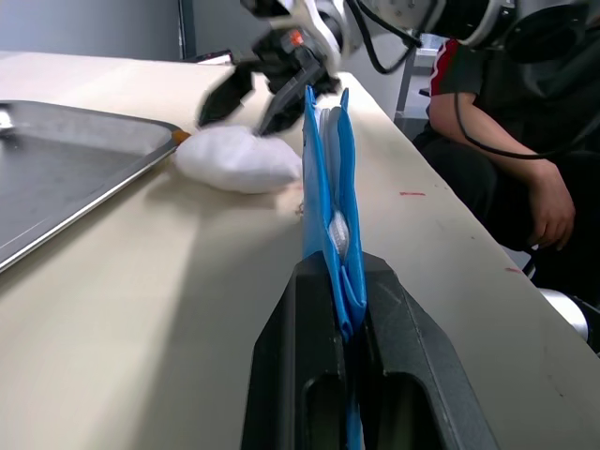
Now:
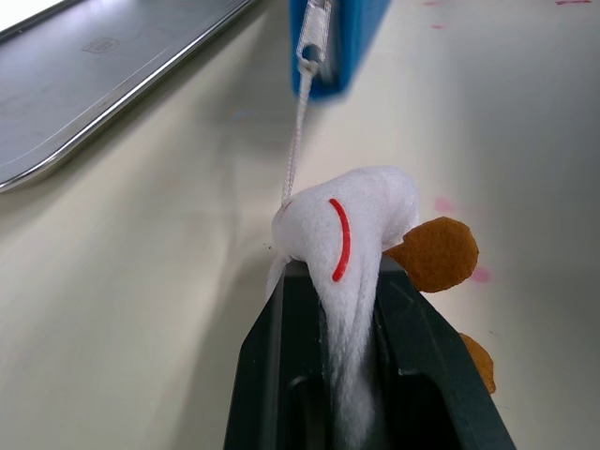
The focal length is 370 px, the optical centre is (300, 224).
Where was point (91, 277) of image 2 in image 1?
out of view
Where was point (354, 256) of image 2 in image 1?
moved
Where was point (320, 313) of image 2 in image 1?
on the gripper
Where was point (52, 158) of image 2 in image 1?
out of view
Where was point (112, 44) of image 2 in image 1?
out of view
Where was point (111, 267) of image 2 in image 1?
out of view
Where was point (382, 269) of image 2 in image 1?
on the gripper
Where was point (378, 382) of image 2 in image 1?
on the gripper
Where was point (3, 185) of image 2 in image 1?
out of view
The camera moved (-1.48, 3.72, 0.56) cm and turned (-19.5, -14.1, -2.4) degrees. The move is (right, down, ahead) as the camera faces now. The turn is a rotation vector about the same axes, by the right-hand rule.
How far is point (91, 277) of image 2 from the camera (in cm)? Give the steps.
Match in image 1: out of view, so can't triangulate
Estimated depth ≈ 12.7 cm
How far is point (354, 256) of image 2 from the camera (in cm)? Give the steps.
Match in image 1: it moved, so can't triangulate
Estimated depth ≈ 6.7 cm
